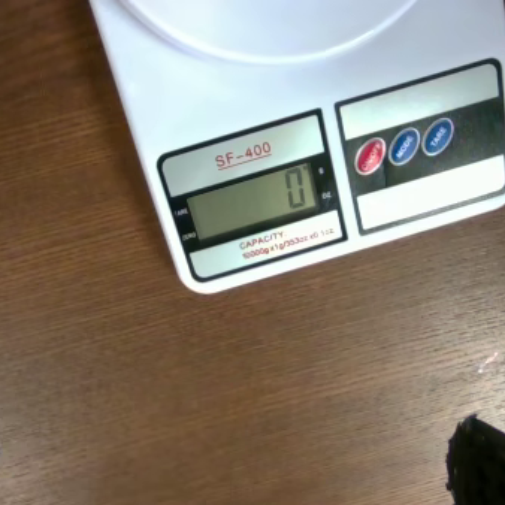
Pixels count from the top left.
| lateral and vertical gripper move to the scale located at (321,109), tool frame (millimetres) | 36 right / 45 up |
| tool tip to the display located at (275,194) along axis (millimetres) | 122 |
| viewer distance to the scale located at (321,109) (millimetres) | 191 |
